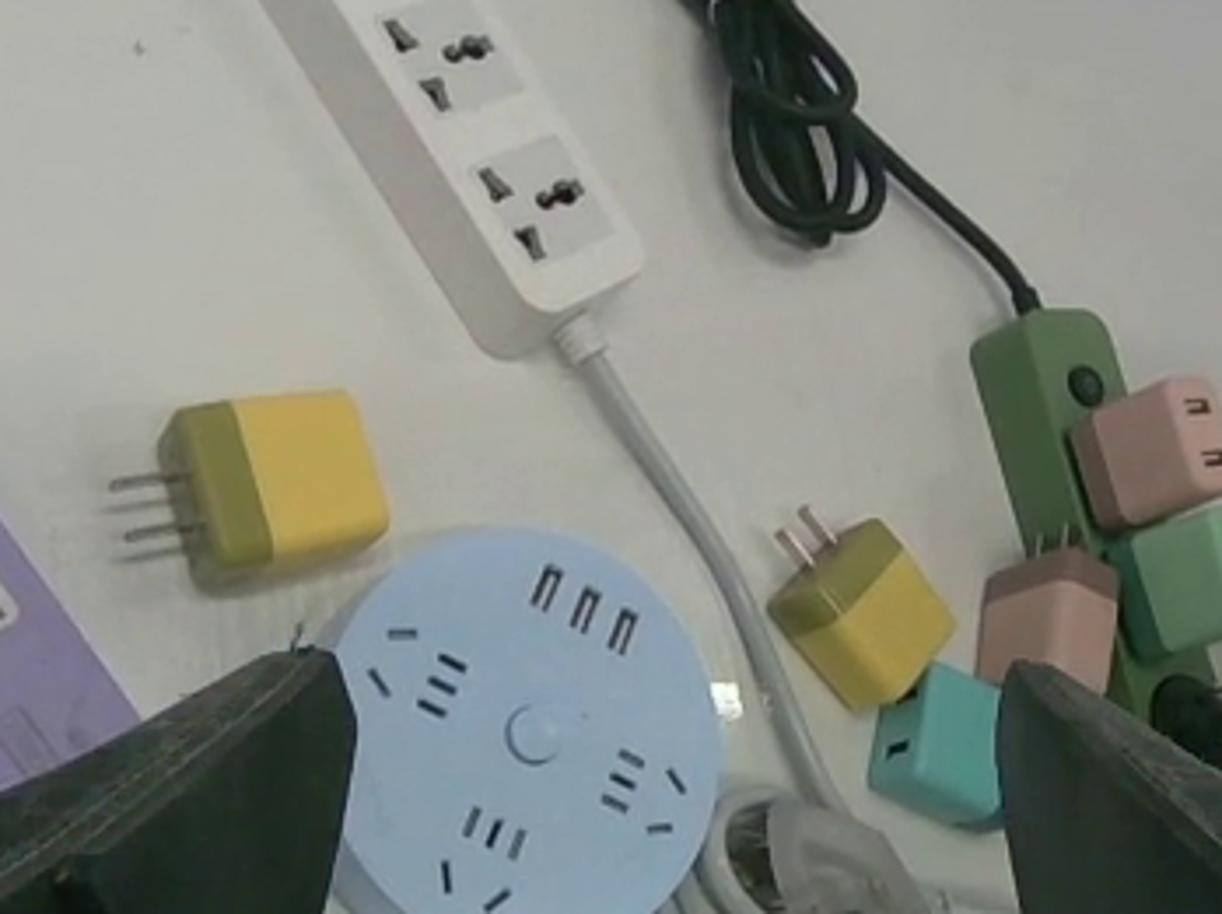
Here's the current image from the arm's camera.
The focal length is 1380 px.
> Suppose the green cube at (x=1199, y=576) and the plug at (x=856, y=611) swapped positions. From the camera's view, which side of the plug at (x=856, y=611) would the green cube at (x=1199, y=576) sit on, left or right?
left
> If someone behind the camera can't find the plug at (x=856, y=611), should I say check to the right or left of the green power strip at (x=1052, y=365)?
left
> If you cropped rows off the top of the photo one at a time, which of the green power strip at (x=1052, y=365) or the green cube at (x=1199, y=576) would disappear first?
the green power strip
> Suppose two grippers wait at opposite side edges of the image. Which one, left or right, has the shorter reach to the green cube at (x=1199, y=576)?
right
